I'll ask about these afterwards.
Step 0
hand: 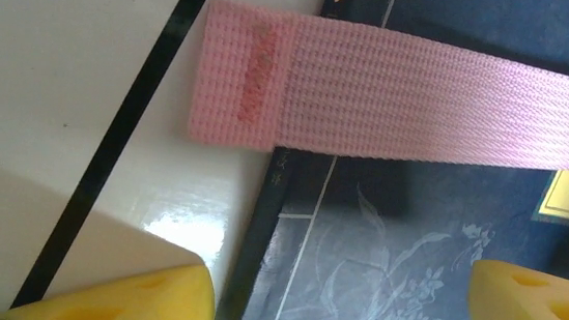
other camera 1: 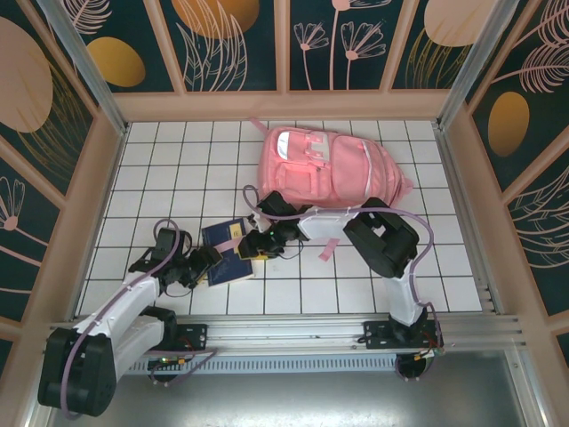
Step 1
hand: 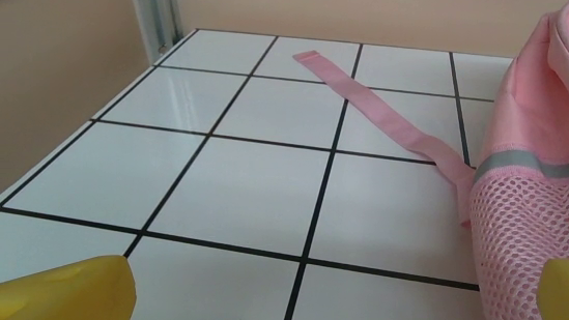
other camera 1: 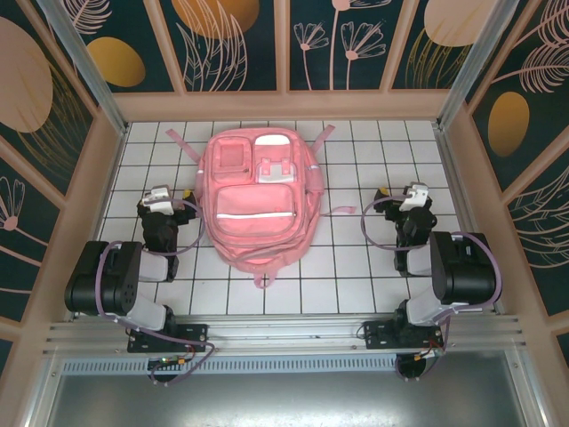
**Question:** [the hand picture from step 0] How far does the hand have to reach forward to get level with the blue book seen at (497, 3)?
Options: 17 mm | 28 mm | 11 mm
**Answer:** 28 mm

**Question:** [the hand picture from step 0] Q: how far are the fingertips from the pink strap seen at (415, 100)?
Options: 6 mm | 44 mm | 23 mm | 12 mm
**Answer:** 44 mm

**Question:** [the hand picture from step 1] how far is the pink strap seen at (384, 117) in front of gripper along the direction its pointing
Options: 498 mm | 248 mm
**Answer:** 248 mm

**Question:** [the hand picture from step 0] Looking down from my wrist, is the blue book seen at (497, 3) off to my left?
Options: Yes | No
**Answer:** No

